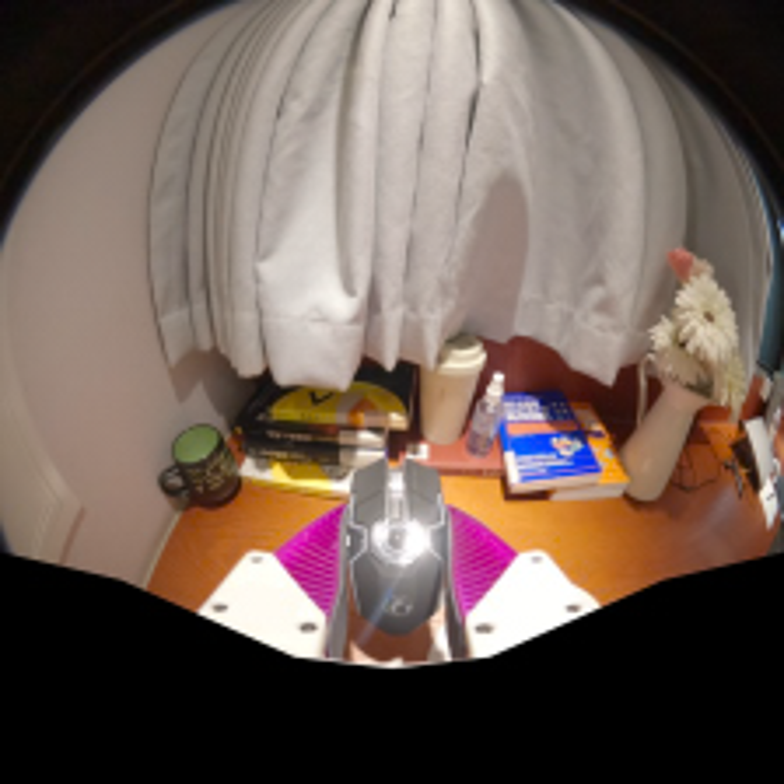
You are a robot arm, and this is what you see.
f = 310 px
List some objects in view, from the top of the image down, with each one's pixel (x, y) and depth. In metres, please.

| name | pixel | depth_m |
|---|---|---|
| white travel cup | [446, 390] | 0.411 |
| book | [376, 397] | 0.462 |
| clear spray bottle | [484, 418] | 0.413 |
| book | [285, 432] | 0.435 |
| book | [544, 446] | 0.427 |
| book | [344, 456] | 0.421 |
| book | [449, 460] | 0.449 |
| dark green mug | [204, 470] | 0.340 |
| book | [614, 477] | 0.378 |
| book | [295, 477] | 0.417 |

